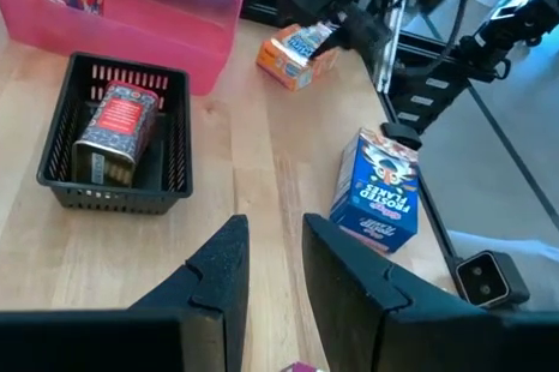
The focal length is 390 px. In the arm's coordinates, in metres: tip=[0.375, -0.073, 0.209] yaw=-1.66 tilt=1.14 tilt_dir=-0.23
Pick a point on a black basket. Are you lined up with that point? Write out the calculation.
Black basket: at (164, 166)
Where the gripper would land, going straight down: below the image
Error right in the image ~ -0.023 m
Error up in the image ~ 0.190 m
Image right, in the arm's axes = (cos(yaw), sin(yaw)) = (cos(-1.66), sin(-1.66)) = (-0.089, -0.996)
Image up, in the arm's axes = (-sin(yaw), cos(yaw)) = (0.996, -0.089)
Move = error right * image right + error up * image up = -0.023 * (-0.089, -0.996) + 0.190 * (0.996, -0.089) = (0.191, 0.006) m
Goal = tip + move = (0.375, -0.073) + (0.191, 0.006) = (0.566, -0.067) m
Length of the move = sqrt(0.191**2 + 0.006**2) = 0.191 m
Lined up (within 0.02 m)? 0.191 >= 0.02, so no
